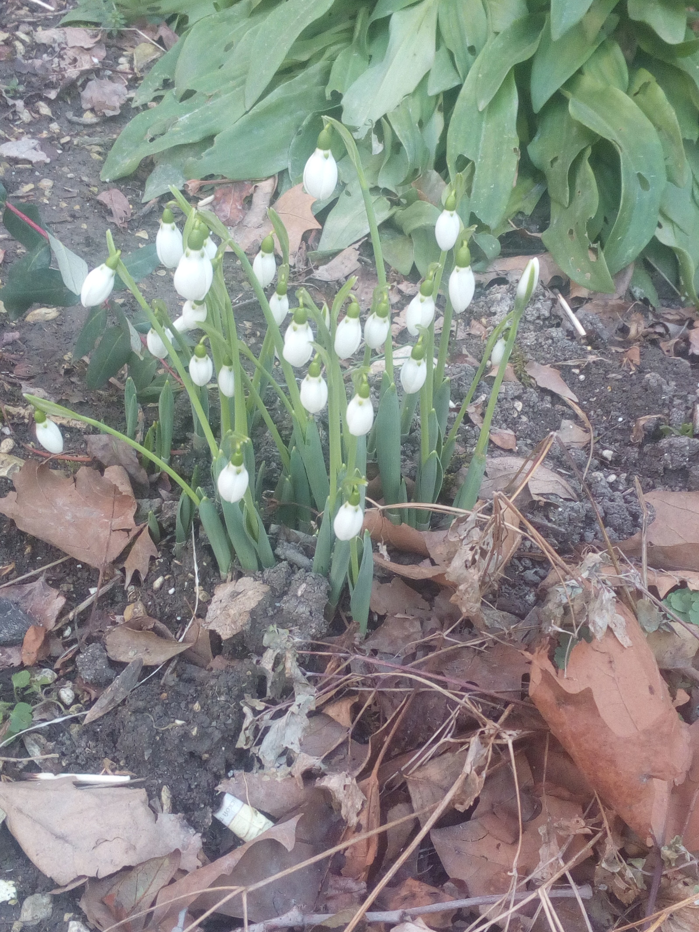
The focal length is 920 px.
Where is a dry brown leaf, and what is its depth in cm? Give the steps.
Position in the image: (617, 723)
Edge pixels: (580, 641), (662, 835)
Apparent size = sqrt((662 - 580)^2 + (835 - 641)^2) = 211 px
Physical size: about 7.2 cm
Distance = focal length * physical size / apparent size = 920 * 7.2 / 211 = 31.4 cm
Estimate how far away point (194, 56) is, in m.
0.664
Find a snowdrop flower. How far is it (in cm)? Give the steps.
Position in the image: (320, 170)
Edge pixels: (318, 199), (324, 129)
Apparent size = sqrt((324 - 318)^2 + (199 - 129)^2) = 70 px
Physical size: about 2.5 cm
Distance = focal length * physical size / apparent size = 920 * 2.5 / 70 = 32.9 cm
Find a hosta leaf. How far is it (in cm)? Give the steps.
Position in the image: (632, 160)
Edge pixels: (608, 88), (639, 251)
Apparent size = sqrt((639 - 608)^2 + (251 - 88)^2) = 166 px
Physical size: about 10.1 cm
Distance = focal length * physical size / apparent size = 920 * 10.1 / 166 = 56.0 cm
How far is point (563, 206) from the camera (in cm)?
58.8
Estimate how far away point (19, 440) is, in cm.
45.5
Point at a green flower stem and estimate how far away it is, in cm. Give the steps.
Position in the image: (369, 217)
Edge pixels: (330, 116), (393, 379)
Apparent size = sqrt((393 - 330)^2 + (379 - 116)^2) = 270 px
Physical size: about 10.0 cm
Distance = focal length * physical size / apparent size = 920 * 10.0 / 270 = 34.1 cm
